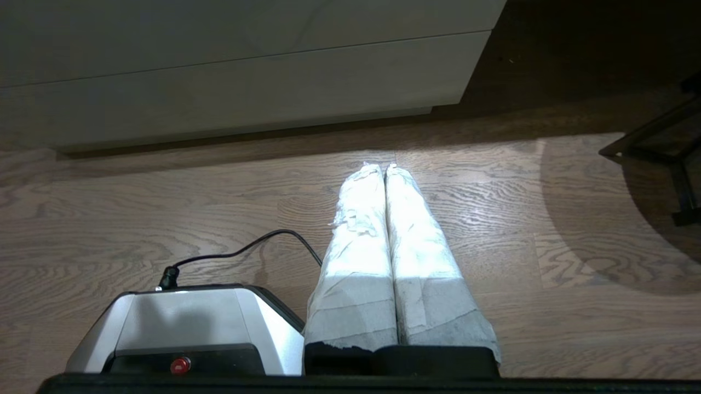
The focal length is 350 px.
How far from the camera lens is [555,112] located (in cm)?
88.3

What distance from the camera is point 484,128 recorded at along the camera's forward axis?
2.920 ft

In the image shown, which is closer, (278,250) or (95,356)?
(95,356)

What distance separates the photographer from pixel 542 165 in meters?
0.856

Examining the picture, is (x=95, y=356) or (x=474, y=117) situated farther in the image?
(x=474, y=117)

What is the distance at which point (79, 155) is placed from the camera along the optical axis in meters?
0.962

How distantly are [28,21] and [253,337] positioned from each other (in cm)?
55.2

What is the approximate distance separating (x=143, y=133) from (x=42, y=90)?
219mm

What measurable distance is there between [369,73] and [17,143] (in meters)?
0.853

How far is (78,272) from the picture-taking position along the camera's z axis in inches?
35.02

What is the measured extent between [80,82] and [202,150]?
34.3cm

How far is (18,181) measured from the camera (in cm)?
96.0

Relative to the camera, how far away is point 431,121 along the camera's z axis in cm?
90.6

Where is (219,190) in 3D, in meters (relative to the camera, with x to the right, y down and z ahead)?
(-0.342, -0.019, 0.910)

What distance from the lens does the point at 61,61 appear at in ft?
1.810

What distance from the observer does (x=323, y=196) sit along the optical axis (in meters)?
0.886

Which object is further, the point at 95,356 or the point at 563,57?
the point at 563,57

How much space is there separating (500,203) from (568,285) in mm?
235

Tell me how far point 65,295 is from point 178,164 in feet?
1.401

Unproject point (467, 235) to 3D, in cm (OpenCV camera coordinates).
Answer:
(27.4, 8.9, 83.4)

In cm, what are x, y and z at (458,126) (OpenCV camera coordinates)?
(27.1, -18.4, 89.7)
